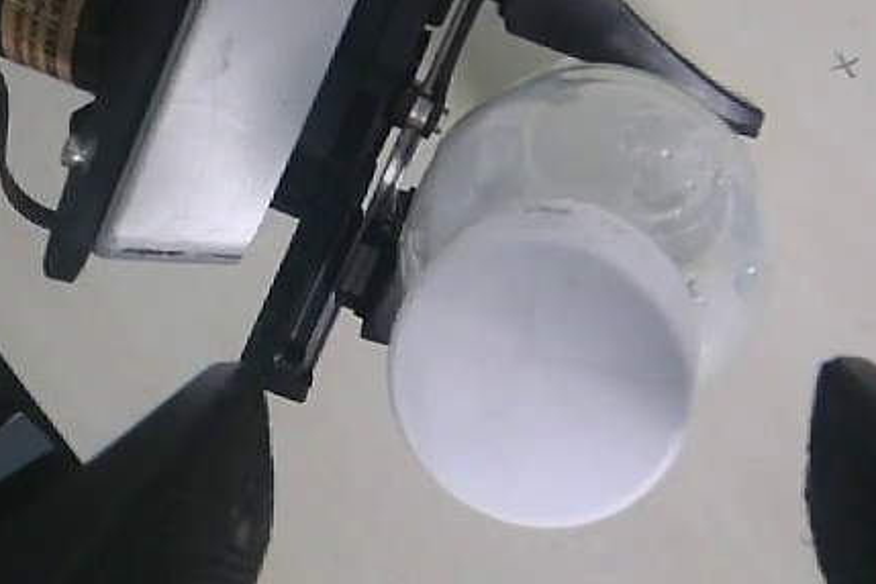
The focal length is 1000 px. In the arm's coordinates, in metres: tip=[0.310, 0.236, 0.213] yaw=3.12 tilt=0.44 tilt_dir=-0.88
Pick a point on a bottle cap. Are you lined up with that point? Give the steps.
Bottle cap: pixel (540, 366)
Spot straight below the gripper: (558, 423)
Gap right in the picture ≈ -0.003 m
Gap up in the picture ≈ 0.007 m
Picture right, in the arm's axes = (cos(yaw), sin(yaw)) = (cos(3.12), sin(3.12)) = (-1.000, 0.022)
Picture up, in the arm's axes = (-sin(yaw), cos(yaw)) = (-0.022, -1.000)
Move = gap right · picture right + gap up · picture up = -0.003 · (-1.000, 0.022) + 0.007 · (-0.022, -1.000) = (0.003, -0.007) m
Goal = tip + move = (0.310, 0.236) + (0.003, -0.007) = (0.313, 0.229) m
Length of the move = √(0.003² + (-0.007)²) = 0.008 m
Lined up (within 0.02 m)? 0.008 < 0.02, so yes
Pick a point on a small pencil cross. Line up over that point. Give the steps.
Small pencil cross: pixel (848, 68)
Spot straight below the gripper: (558, 423)
Gap right in the picture ≈ 0.038 m
Gap up in the picture ≈ 0.059 m
Picture right, in the arm's axes = (cos(yaw), sin(yaw)) = (cos(3.12), sin(3.12)) = (-1.000, 0.022)
Picture up, in the arm's axes = (-sin(yaw), cos(yaw)) = (-0.022, -1.000)
Move = gap right · picture right + gap up · picture up = 0.038 · (-1.000, 0.022) + 0.059 · (-0.022, -1.000) = (-0.039, -0.058) m
Goal = tip + move = (0.310, 0.236) + (-0.039, -0.058) = (0.271, 0.178) m
Length of the move = √((-0.039)² + (-0.058)²) = 0.070 m
Lined up before the move (within 0.02 m)? 0.070 ≥ 0.02, so no
